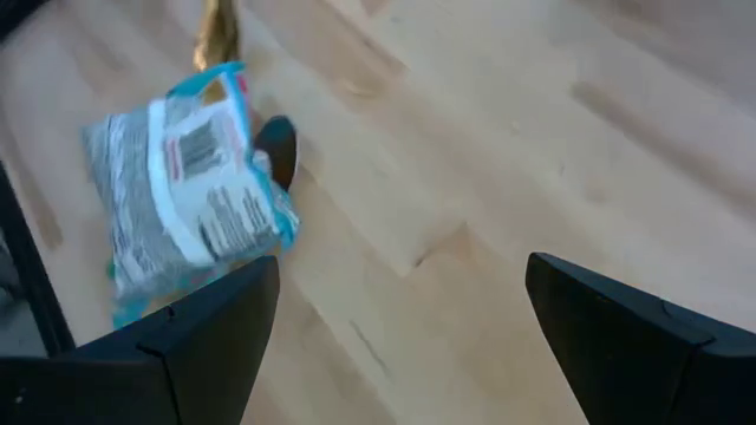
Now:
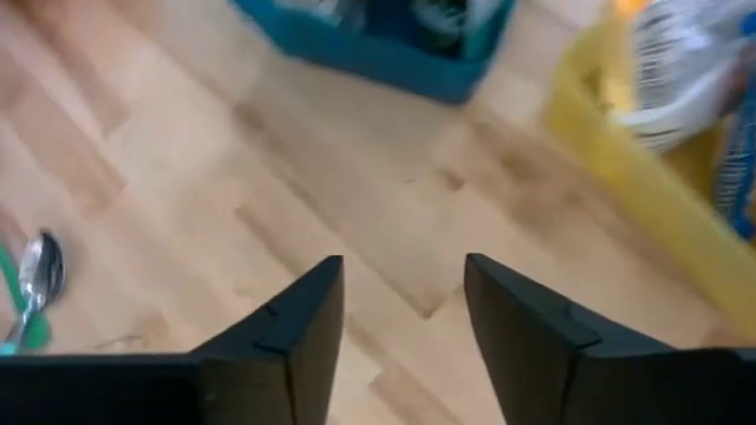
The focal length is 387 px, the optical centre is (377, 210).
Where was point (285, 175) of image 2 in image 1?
[649, 42]
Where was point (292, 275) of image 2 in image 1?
[684, 176]
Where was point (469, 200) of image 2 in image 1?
out of view
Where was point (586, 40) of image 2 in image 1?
out of view
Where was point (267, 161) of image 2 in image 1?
[616, 26]
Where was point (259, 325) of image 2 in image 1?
on the gripper
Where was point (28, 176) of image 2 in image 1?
[275, 65]
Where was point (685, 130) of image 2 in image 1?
out of view
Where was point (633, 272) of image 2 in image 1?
out of view
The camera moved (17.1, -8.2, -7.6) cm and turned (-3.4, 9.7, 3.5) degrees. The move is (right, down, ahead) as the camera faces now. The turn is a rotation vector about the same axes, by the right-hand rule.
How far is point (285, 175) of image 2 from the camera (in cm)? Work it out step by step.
Same point in image 1: (649, 42)
Lens distortion: small
Corrected for the turn = (649, 42) rotated by (3.4, -9.7, -3.5) degrees = (556, 18)
Disparity in x = 556 − 285 = 271 px
Pixels from centre = 556 − 377 = 179 px
Depth = (focal length × move right − pixels from centre × move ahead) / disparity = (387 × 17.1 − 179 × (-7.6)) / 271 = (6617.7 − (-1360.4)) / 271 = 7978.1 / 271 = 29.4 cm
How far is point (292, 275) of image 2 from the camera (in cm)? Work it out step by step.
Same point in image 1: (684, 176)
Lens distortion: small
Corrected for the turn = (684, 176) rotated by (3.4, -9.7, -3.5) degrees = (588, 143)
Disparity in x = 588 − 292 = 296 px
Pixels from centre = 588 − 377 = 211 px
Depth = (focal length × move right − pixels from centre × move ahead) / disparity = (387 × 17.1 − 211 × (-7.6)) / 296 = (6617.7 − (-1603.6)) / 296 = 8221.3 / 296 = 27.8 cm
